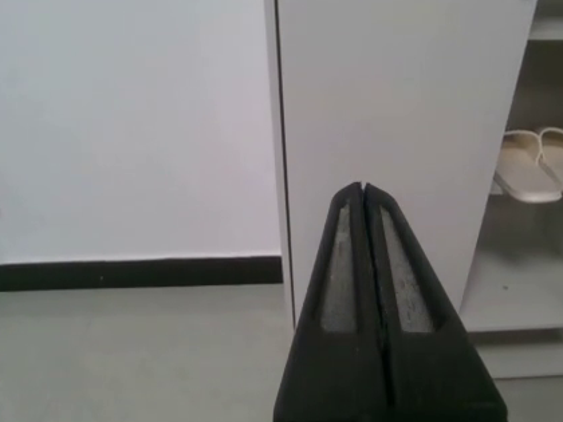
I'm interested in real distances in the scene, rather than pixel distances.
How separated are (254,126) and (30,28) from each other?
333 mm

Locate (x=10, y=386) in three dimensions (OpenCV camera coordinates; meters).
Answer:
(-0.434, 0.283, 0.741)

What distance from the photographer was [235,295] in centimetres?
85.3

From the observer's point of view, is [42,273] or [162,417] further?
[42,273]

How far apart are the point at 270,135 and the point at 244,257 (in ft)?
0.82

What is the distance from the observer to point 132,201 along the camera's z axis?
2.585 ft

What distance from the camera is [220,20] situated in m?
0.62

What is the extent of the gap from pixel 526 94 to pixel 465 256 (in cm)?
30.5

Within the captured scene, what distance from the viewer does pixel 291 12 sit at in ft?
1.23

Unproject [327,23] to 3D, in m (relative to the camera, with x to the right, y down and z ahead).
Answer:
(0.041, -0.163, 0.380)

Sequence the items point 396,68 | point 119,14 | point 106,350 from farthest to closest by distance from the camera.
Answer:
point 106,350, point 119,14, point 396,68

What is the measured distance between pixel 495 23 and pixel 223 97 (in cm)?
41.4

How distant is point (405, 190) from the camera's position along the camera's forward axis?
47.4cm

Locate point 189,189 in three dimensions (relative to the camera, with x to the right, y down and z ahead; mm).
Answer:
(-155, -37, 770)

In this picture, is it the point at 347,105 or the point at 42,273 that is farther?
the point at 42,273

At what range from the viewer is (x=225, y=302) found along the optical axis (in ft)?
2.77

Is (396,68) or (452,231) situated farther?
(452,231)

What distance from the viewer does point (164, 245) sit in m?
0.84

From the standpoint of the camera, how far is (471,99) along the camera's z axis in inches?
16.32

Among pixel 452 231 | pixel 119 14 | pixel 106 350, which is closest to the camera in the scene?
pixel 452 231

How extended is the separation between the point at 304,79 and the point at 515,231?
0.54 meters

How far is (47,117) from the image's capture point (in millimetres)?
712

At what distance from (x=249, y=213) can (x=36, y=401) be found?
44.4cm
